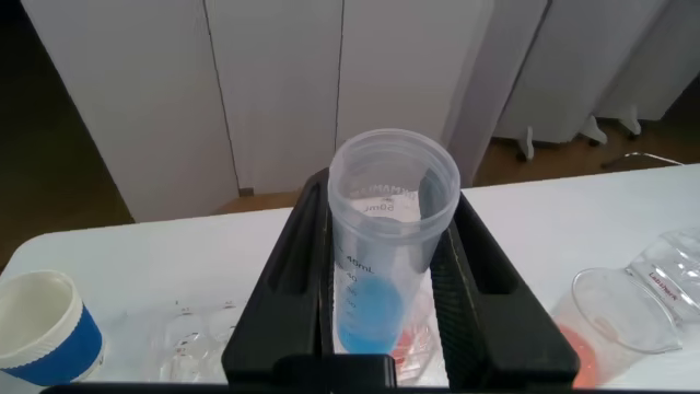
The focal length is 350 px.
The tube near (x=385, y=257) is at a depth of 9.6 cm.
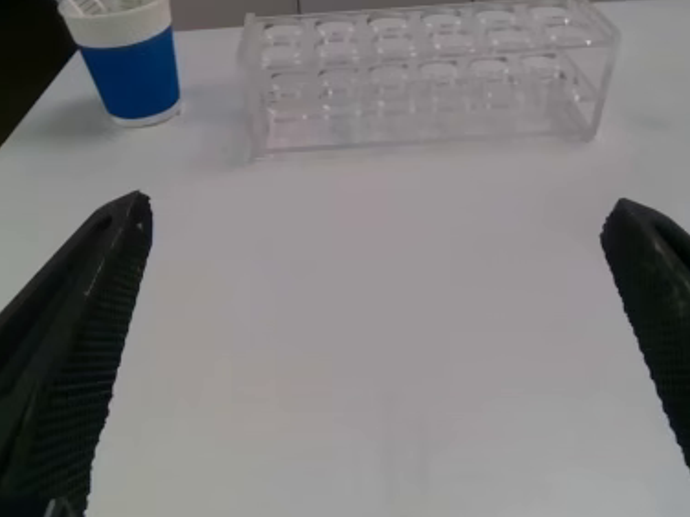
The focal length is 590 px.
The spot at (x=634, y=266) is at a depth of 10.9 cm.
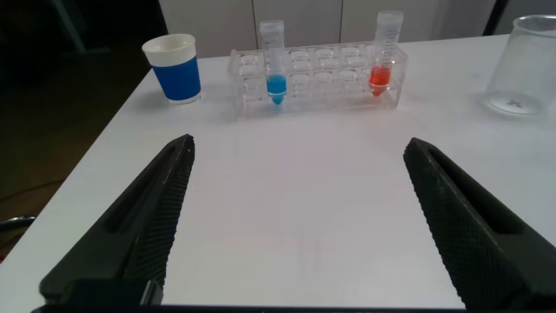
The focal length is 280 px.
The blue tube near (x=275, y=65) is at a depth of 38.4 cm.
